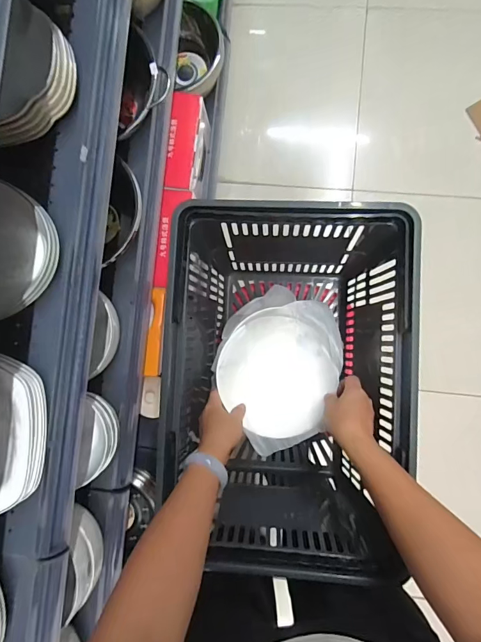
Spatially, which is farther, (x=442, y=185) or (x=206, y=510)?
(x=442, y=185)

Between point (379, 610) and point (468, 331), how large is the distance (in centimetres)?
125.4

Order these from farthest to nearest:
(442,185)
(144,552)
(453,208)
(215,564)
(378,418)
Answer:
1. (442,185)
2. (453,208)
3. (378,418)
4. (215,564)
5. (144,552)

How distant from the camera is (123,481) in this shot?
755mm

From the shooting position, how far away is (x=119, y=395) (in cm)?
75.5

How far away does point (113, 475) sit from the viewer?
0.738 meters

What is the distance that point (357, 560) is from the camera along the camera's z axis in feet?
1.583

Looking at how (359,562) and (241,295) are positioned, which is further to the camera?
(241,295)

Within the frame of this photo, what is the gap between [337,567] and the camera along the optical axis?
18.73 inches

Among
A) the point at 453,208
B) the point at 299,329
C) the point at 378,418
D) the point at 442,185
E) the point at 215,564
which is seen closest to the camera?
the point at 215,564

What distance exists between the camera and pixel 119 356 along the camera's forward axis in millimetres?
758

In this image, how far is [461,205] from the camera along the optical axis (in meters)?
1.328

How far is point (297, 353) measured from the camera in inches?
23.84

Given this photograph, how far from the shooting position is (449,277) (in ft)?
4.813

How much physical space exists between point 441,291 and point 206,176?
1.035m

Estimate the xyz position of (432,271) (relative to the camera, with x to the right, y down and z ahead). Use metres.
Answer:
(0.759, -0.196, 1.525)

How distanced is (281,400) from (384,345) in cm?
17.3

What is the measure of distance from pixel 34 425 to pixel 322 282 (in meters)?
0.517

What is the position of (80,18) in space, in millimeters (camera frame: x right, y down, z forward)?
(-225, -426, 542)

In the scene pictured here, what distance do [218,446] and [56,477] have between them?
0.230 meters

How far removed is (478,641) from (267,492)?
0.359 metres

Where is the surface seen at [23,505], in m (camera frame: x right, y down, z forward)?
(-0.295, 0.250, 0.522)

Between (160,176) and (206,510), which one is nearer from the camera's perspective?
(206,510)
